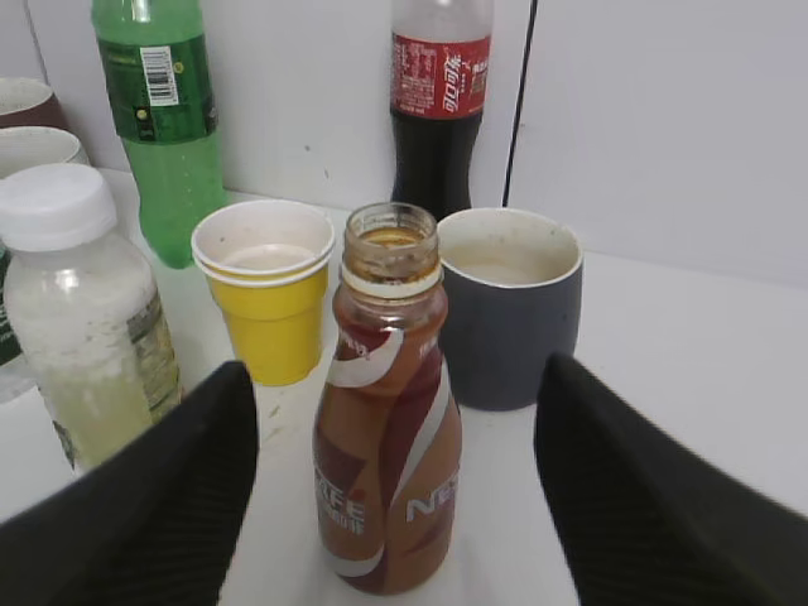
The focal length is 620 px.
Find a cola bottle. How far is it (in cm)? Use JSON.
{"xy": [442, 37], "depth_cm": 34.3}
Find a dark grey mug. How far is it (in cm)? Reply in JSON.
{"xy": [511, 261], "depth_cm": 34.8}
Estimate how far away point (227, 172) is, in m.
0.510
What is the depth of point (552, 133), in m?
0.416
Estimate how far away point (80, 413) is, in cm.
25.6
